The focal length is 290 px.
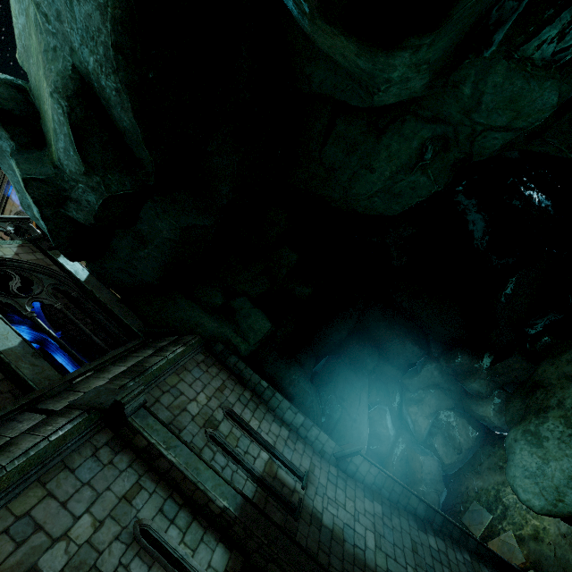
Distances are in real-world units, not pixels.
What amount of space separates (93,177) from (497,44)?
720cm

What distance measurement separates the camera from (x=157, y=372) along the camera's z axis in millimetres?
7645

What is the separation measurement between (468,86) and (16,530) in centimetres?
985

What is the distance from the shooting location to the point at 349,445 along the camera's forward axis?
1005 cm

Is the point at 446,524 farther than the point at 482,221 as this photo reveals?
No

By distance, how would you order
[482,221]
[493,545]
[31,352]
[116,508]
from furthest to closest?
[482,221] > [493,545] > [31,352] > [116,508]

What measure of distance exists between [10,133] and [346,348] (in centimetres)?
1574

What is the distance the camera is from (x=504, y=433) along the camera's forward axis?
14703 mm

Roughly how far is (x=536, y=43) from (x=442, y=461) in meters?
17.2

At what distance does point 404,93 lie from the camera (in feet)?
16.7

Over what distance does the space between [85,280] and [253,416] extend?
722 cm

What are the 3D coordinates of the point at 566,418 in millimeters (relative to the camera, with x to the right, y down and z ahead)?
(6743, 3194, 6883)

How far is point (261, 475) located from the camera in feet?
24.4

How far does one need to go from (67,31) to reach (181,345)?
7.92m

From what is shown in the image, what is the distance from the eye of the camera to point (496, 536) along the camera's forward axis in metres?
11.4

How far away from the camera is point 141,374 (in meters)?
7.26

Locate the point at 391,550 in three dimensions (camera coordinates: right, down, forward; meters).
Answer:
(2.92, 7.28, 7.88)

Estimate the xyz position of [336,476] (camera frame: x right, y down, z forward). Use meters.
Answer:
(1.59, 6.03, 9.03)

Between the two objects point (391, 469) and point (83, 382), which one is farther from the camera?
point (391, 469)

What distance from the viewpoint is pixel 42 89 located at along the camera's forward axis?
5.47m

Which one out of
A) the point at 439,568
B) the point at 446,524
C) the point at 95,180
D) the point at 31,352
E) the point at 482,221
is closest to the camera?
the point at 95,180

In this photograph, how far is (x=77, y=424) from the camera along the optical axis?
18.2 ft
